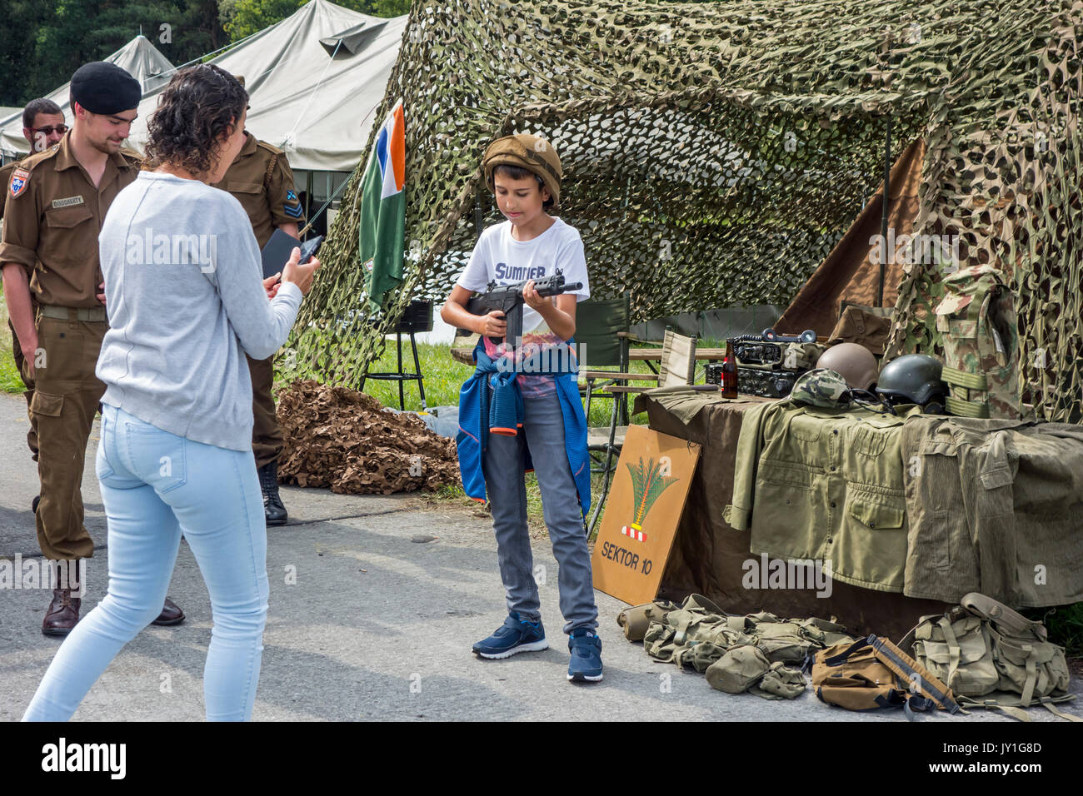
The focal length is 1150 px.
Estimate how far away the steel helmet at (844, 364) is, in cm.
524.2
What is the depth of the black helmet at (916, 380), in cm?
477.3
